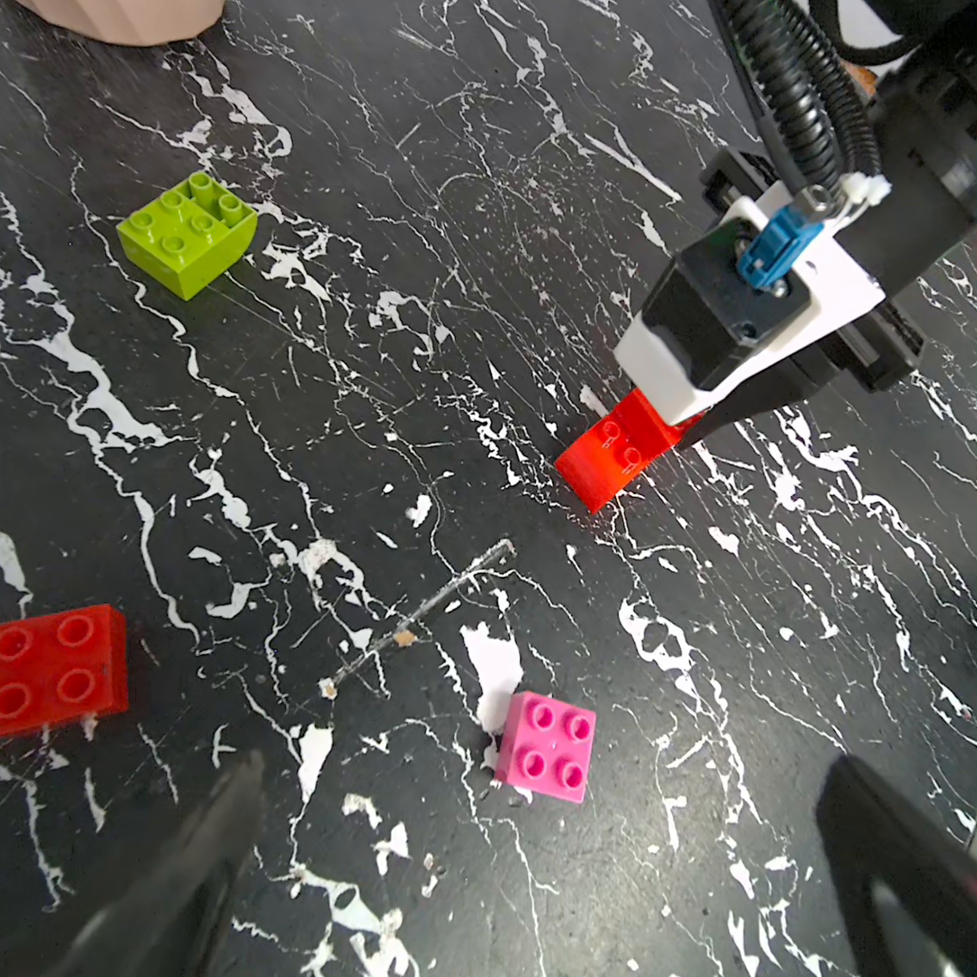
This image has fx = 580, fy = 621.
nearest to the jaws — the peach pot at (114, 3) or the lime green brick at (183, 233)?
[1] the lime green brick
[2] the peach pot
[1] the lime green brick
left or right to line up w/ the loose red brick at (54, 668)?
[1] left
[2] right
[1] left
Is the pink brick at (545, 745) positioned less than 84 mm from the arm's fingertips?
[1] Yes
[2] No
[2] No
